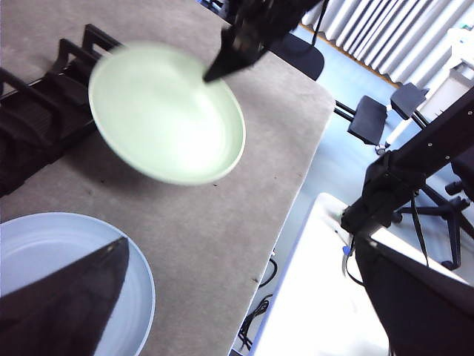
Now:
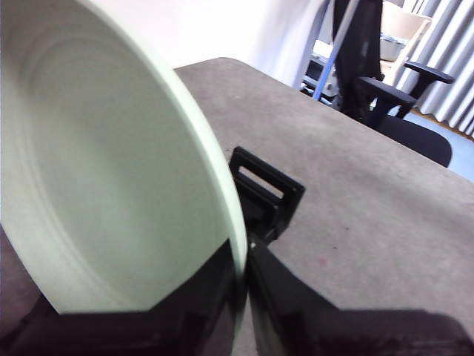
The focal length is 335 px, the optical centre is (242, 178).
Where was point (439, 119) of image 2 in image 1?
[328, 38]
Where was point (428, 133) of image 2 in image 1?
[308, 48]
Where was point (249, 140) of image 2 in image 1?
[113, 27]
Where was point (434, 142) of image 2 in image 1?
[311, 57]
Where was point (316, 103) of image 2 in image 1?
[189, 0]
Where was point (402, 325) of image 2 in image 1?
on the gripper
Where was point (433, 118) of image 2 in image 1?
[324, 36]
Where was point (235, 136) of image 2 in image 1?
[98, 22]
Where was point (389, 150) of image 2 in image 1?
hidden
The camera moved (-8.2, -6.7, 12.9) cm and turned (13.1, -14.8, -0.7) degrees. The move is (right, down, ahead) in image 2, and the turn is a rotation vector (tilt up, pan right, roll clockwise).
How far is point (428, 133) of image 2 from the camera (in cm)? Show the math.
Same point in image 1: (308, 48)
Lens distortion: small
Corrected for the turn = (308, 48) rotated by (-13.1, 14.8, 0.7) degrees = (399, 125)
Shift in x = 399 - 428 = -29 px
Pixels from centre = 399 - 242 = 157 px
Depth = (focal length × move right - pixels from centre × move ahead) / shift = (335 × (-8.2) - 157 × 12.9) / (-29) = (-2747 - 2025.3) / (-29) = -4772.3 / (-29) = 164.6 cm
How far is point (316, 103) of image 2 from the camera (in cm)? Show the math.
Same point in image 1: (189, 0)
Lens distortion: small
Corrected for the turn = (189, 0) rotated by (-13.1, 14.8, 0.7) degrees = (279, 90)
Shift in x = 279 - 316 = -37 px
Pixels from centre = 279 - 242 = 37 px
Depth = (focal length × move right - pixels from centre × move ahead) / shift = (335 × (-8.2) - 37 × 12.9) / (-37) = (-2747 - 477.3) / (-37) = -3224.3 / (-37) = 87.1 cm
